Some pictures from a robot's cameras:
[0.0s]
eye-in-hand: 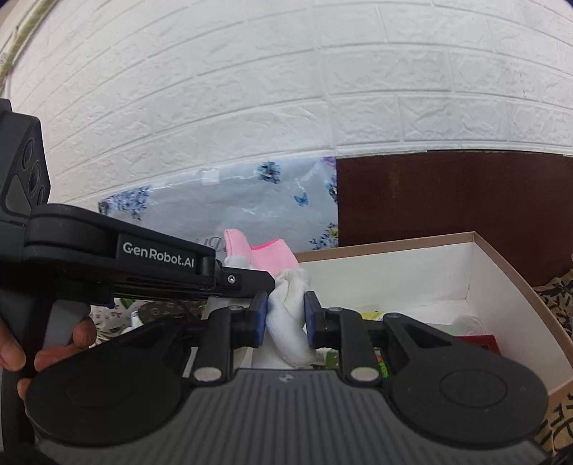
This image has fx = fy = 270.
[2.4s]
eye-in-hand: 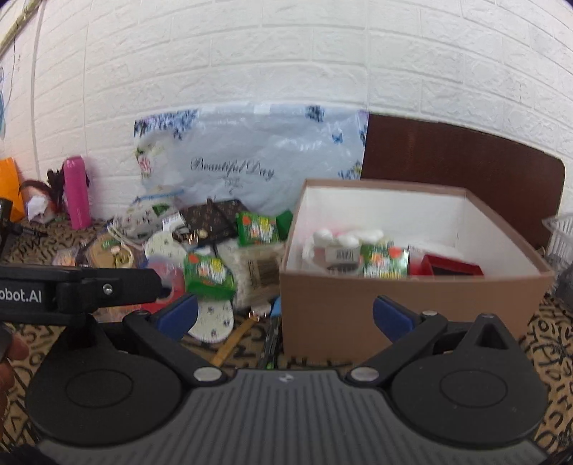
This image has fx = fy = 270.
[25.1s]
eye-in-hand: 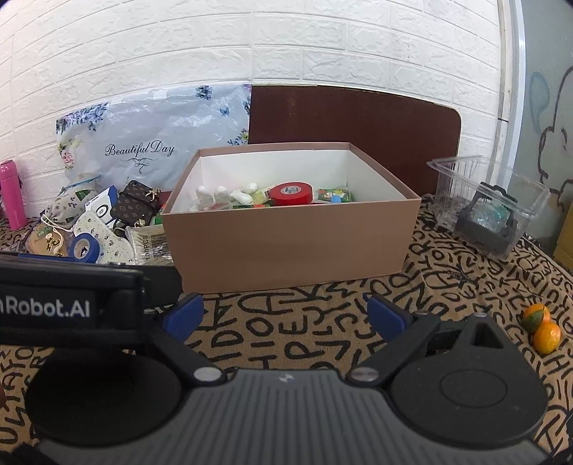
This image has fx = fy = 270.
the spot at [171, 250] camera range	11.0 inches
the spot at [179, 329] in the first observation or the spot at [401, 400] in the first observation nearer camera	the spot at [401, 400] in the first observation
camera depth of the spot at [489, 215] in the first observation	13.9 inches
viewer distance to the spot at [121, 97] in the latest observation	17.1 inches
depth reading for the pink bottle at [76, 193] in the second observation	20.7 inches
